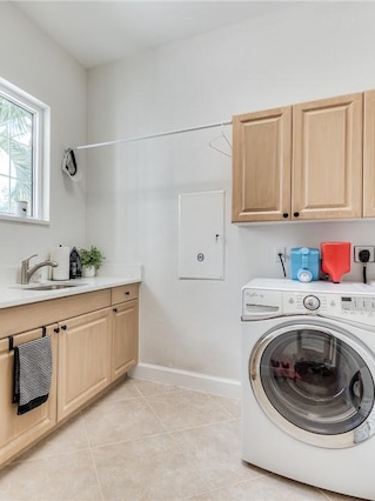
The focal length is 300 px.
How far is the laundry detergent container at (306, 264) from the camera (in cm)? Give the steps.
Edges: (304, 247), (304, 282)
Actual size ~ 22.3 cm
Size in pixels = 282 - 247 = 35 px
Depth = focal length * actual size / size in pixels = 300 * 22.3 / 35 = 191.1 cm
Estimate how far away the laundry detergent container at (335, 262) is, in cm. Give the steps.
Edges: (335, 241), (335, 283)
Actual size ~ 25.0 cm
Size in pixels = 283 - 241 = 42 px
Depth = focal length * actual size / size in pixels = 300 * 25.0 / 42 = 178.6 cm
